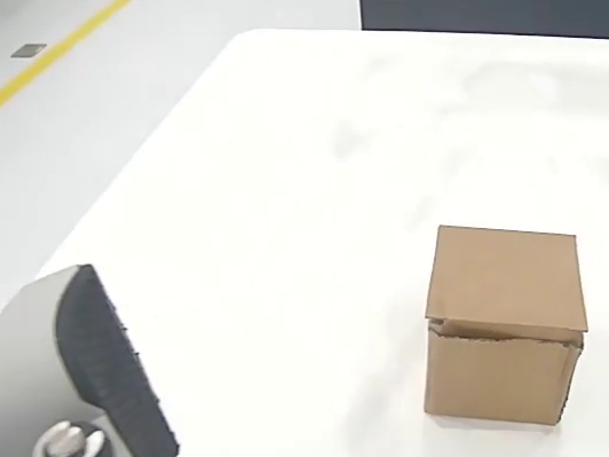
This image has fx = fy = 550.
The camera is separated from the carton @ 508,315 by 0.273 m.
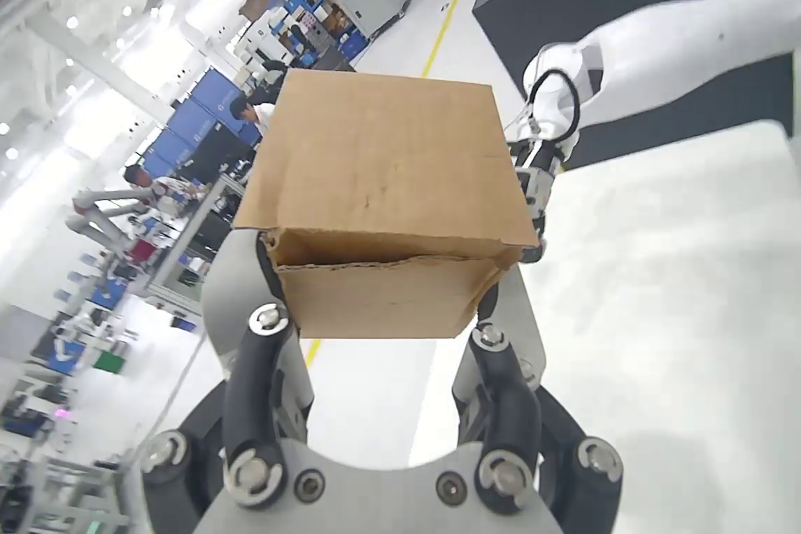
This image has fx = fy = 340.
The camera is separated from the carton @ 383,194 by 0.098 m.
